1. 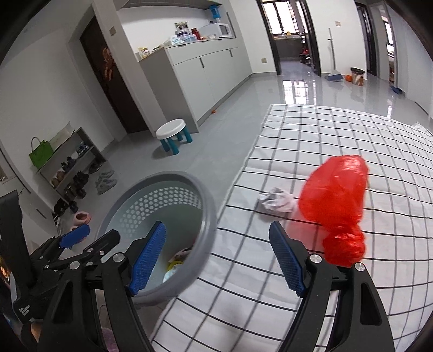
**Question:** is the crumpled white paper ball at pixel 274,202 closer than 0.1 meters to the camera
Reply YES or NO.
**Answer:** NO

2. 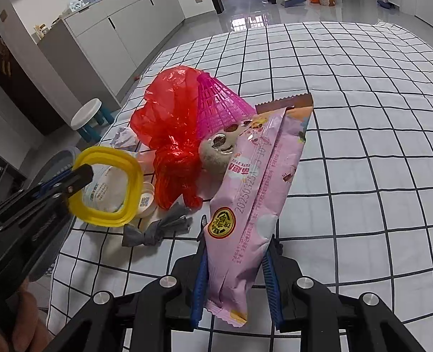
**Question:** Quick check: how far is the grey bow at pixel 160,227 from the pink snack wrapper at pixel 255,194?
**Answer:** 0.124 meters

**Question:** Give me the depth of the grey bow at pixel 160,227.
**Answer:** 0.195 meters

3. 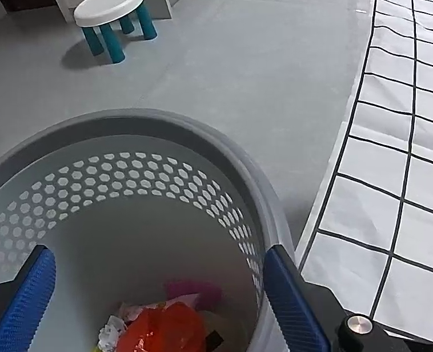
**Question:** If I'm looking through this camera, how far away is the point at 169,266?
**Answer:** 0.384 meters

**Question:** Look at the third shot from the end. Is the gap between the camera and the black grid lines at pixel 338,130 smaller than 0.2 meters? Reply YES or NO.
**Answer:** NO

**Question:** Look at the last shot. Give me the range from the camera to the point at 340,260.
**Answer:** 0.182 meters

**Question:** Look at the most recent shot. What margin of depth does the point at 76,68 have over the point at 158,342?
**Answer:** 0.966 meters

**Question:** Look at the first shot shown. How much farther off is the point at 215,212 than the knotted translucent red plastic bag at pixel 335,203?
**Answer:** 0.117 meters

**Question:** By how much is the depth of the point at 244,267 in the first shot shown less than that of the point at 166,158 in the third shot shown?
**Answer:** 0.083 meters

